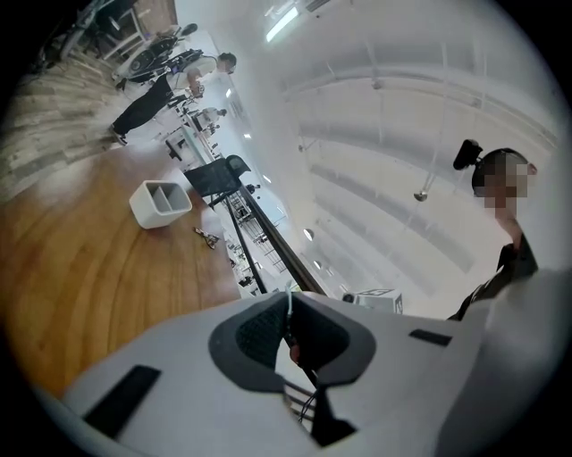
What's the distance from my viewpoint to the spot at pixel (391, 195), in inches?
about 103.9 inches
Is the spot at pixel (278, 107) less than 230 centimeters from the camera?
no
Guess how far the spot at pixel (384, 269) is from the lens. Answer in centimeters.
about 387.9 centimeters
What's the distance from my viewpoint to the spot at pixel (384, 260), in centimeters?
about 376.6 centimeters
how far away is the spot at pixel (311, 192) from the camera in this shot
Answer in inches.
about 217.8 inches
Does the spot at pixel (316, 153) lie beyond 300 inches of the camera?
no
